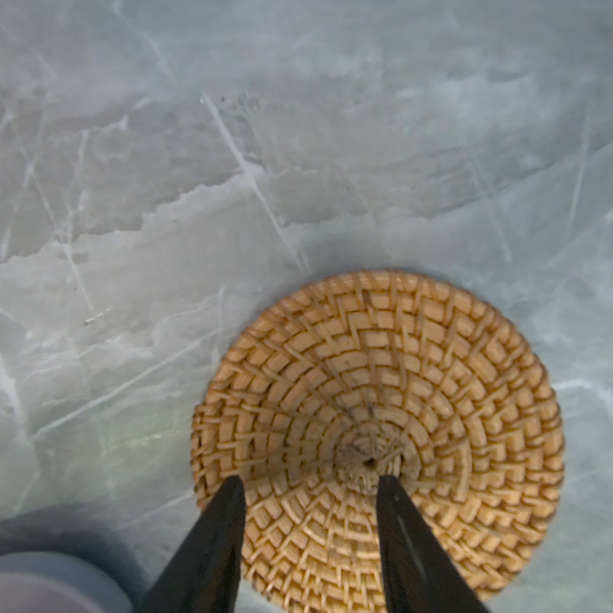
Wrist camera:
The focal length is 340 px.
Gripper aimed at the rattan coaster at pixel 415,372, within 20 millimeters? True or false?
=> false
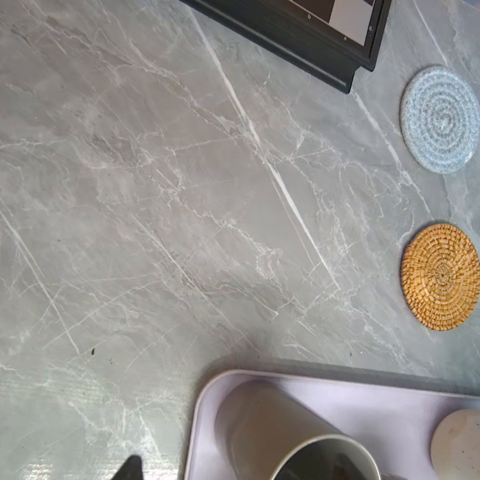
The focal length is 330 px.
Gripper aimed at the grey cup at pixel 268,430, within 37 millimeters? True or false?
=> false
